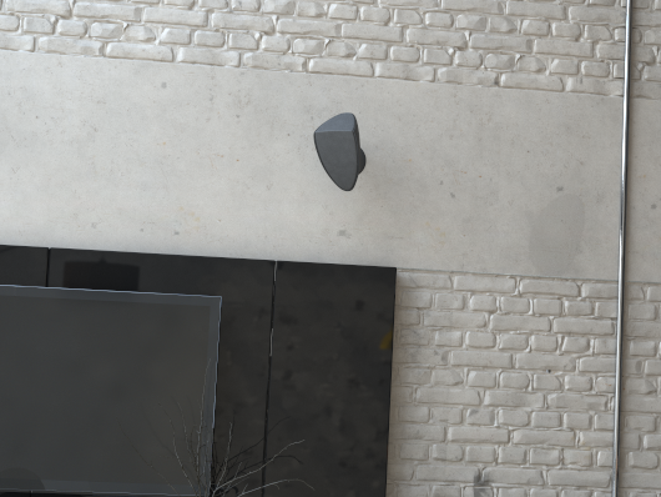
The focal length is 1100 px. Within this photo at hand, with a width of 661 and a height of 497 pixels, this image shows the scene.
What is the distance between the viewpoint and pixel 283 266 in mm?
4379

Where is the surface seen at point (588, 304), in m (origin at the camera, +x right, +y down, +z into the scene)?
(1.07, 0.23, 4.55)

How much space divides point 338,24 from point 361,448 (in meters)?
1.73

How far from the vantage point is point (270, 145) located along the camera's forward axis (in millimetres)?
4505

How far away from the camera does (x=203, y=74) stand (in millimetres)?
4514

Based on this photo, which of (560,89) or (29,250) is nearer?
(29,250)

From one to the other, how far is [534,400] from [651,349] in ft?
1.78

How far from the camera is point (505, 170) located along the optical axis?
15.0ft

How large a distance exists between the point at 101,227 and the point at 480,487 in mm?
1845

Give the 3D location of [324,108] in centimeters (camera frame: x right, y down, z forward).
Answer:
(-2, -58, 453)

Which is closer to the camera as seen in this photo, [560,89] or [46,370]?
[46,370]

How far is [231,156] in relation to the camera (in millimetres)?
4490

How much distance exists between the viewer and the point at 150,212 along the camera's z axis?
4448 mm

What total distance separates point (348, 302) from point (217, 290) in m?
0.52

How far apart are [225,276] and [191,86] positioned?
79 cm

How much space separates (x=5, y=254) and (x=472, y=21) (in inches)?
82.9

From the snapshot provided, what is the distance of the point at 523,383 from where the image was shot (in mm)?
4495

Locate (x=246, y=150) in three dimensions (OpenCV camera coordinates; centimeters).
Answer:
(-34, -40, 450)

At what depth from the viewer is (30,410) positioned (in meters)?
4.20

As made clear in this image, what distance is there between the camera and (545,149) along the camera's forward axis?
4585mm

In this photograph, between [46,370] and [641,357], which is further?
[641,357]
